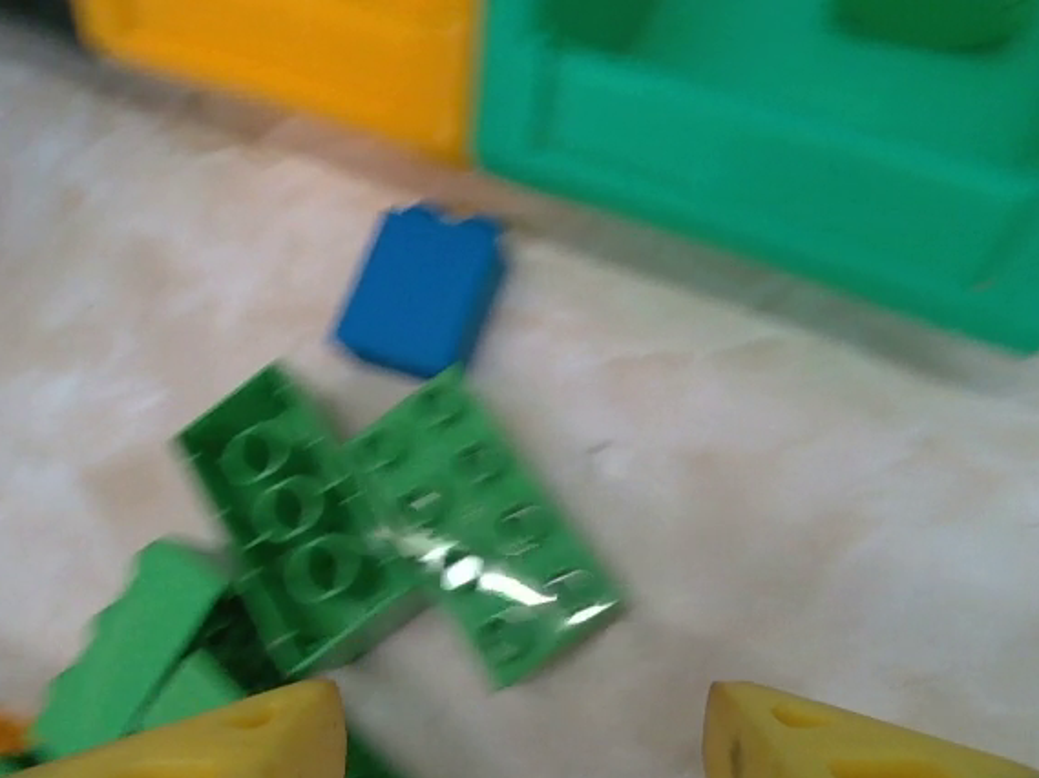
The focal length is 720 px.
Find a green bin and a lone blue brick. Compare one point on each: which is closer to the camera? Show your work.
Green bin: pixel (795, 167), depth ≈ 13.2 cm
Lone blue brick: pixel (419, 289), depth ≈ 17.2 cm
Compare the depths: 13.2 < 17.2
Closer: green bin
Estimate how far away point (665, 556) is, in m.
0.16
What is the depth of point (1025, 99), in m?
0.17
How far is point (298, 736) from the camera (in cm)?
7.6
